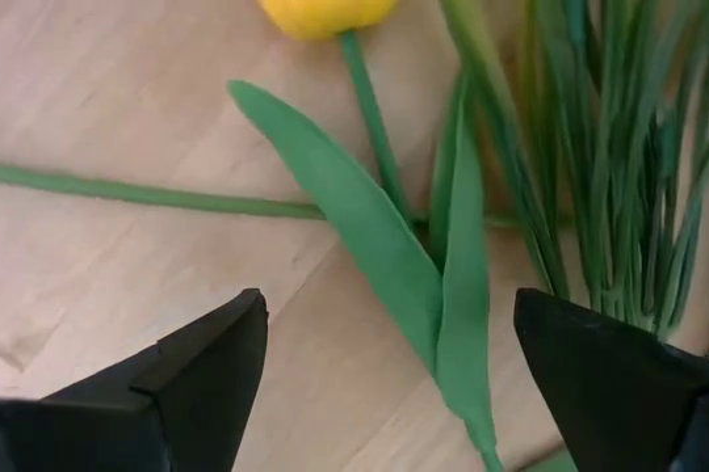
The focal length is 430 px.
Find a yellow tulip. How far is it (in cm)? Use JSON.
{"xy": [305, 24], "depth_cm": 9.5}
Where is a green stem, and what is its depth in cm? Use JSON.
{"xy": [352, 50], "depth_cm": 10.9}
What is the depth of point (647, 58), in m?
0.111
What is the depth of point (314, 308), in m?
0.121
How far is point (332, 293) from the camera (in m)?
0.120
